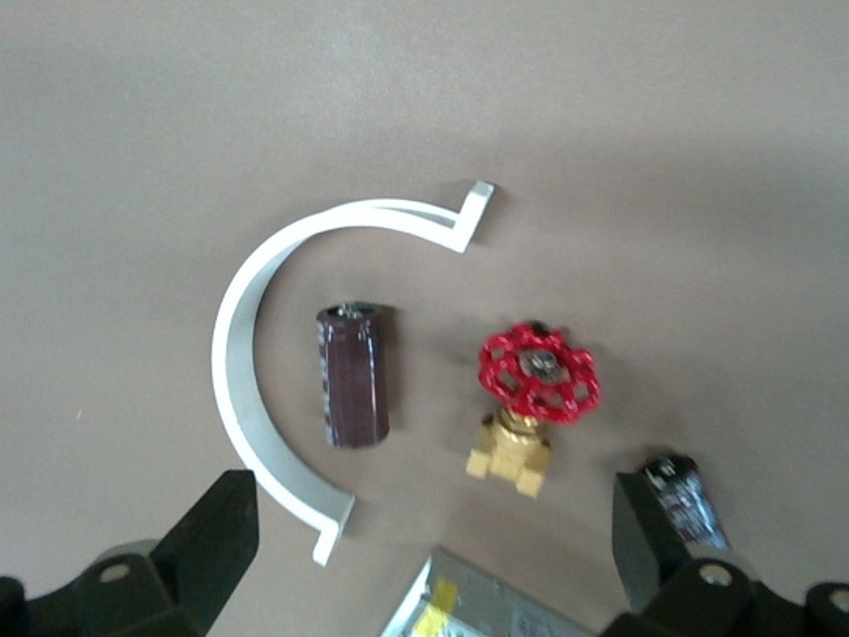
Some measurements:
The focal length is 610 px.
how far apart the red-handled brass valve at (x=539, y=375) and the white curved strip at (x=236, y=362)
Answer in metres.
0.148 metres
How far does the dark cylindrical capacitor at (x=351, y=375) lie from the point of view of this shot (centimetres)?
26.6 centimetres
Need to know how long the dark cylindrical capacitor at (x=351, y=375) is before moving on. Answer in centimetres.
6.5 centimetres
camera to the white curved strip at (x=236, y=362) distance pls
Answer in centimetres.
29.0 centimetres
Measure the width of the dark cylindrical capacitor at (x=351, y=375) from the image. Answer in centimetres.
2.8 centimetres
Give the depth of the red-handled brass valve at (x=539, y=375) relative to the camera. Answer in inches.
9.6 inches
